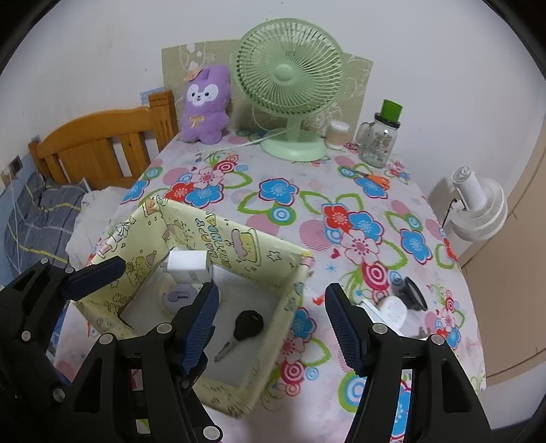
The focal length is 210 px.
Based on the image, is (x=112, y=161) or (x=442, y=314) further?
(x=112, y=161)

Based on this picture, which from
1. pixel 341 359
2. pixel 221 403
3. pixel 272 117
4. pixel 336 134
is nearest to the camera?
pixel 221 403

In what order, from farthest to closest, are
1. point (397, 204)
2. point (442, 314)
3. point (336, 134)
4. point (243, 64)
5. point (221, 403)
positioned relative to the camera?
1. point (336, 134)
2. point (397, 204)
3. point (243, 64)
4. point (442, 314)
5. point (221, 403)

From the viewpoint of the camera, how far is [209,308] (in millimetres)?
100

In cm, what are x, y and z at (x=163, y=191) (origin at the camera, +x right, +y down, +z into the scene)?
(-21.8, -8.5, 38.0)

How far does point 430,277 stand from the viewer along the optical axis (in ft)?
0.951

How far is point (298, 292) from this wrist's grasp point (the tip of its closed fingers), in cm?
4.1

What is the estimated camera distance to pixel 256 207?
14.40 inches

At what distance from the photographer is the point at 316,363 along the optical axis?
0.208 meters

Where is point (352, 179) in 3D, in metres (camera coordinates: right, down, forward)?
(0.189, -0.127, 0.453)

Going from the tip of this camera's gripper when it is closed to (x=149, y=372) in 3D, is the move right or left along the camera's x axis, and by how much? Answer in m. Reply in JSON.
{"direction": "left", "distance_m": 0.042}

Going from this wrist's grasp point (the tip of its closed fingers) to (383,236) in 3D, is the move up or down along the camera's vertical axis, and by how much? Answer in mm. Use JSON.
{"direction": "up", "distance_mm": 31}

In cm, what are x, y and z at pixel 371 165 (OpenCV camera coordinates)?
(27.4, -18.7, 50.9)

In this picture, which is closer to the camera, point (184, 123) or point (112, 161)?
point (184, 123)

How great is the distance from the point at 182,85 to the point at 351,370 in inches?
29.76

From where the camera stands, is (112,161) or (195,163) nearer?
(195,163)

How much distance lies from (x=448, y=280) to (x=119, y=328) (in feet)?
1.622

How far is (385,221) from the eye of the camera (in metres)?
0.370

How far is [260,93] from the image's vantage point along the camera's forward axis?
1.134 feet

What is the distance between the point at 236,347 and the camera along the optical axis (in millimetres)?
210

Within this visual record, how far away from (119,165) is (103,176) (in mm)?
102

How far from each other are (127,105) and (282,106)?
55.7 cm

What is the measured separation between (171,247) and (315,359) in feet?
0.793

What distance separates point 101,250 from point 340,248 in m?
0.326

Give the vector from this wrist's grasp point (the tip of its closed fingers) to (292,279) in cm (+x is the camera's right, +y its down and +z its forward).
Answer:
(1.8, 0.6, 5.8)

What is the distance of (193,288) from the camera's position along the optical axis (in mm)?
233

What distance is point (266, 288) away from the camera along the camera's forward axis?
25.6 cm
